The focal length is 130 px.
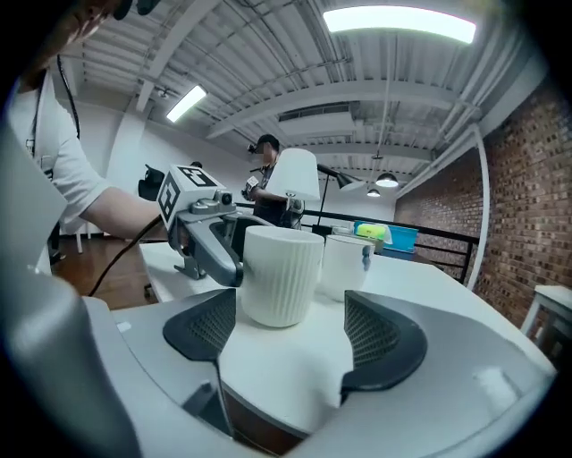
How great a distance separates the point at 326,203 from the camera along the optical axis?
5.133 meters

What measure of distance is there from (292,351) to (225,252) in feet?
0.366

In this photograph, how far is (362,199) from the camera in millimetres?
4617

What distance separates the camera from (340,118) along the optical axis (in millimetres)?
1947

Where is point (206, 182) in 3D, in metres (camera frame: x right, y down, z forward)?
(-0.120, -0.064, 0.177)

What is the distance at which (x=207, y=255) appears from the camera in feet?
0.352

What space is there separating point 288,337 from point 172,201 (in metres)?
0.208

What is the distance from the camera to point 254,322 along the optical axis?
129 millimetres

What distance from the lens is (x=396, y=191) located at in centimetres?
411.3

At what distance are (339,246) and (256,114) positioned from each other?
2993 mm

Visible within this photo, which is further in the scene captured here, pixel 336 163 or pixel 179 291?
pixel 336 163

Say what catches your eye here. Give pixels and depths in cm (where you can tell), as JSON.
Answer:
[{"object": "glass cup", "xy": [348, 263]}, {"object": "ribbed cup", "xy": [279, 273], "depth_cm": 10.1}]

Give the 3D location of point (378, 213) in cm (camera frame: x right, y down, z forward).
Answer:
(337.0, -46.7, 444.5)

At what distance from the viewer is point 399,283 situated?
25.4cm

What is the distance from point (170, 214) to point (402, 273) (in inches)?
21.29

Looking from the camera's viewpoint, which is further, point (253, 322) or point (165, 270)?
point (165, 270)

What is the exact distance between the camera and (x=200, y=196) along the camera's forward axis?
6.27 inches

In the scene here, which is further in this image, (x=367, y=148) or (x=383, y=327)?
(x=367, y=148)
